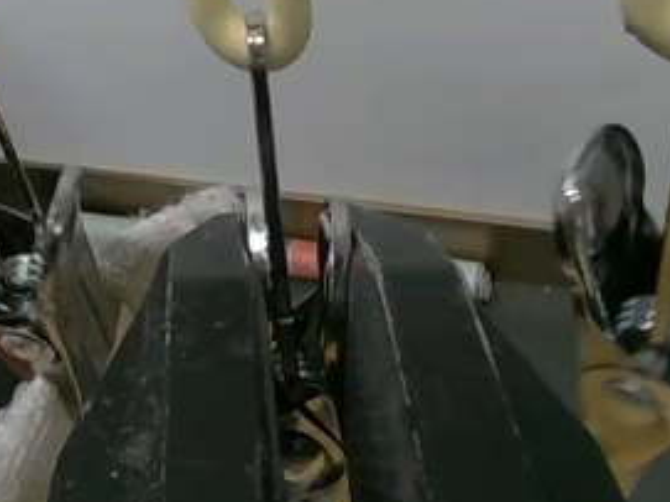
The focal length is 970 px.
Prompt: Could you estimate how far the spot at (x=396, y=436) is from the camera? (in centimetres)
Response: 7 centimetres

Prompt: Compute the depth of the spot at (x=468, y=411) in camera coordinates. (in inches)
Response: 3 inches

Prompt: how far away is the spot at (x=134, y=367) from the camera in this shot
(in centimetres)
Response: 7 centimetres

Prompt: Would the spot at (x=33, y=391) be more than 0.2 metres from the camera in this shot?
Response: No

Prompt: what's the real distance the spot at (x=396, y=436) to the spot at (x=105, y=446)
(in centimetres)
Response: 2 centimetres

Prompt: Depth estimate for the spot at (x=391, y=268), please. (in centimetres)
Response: 9 centimetres

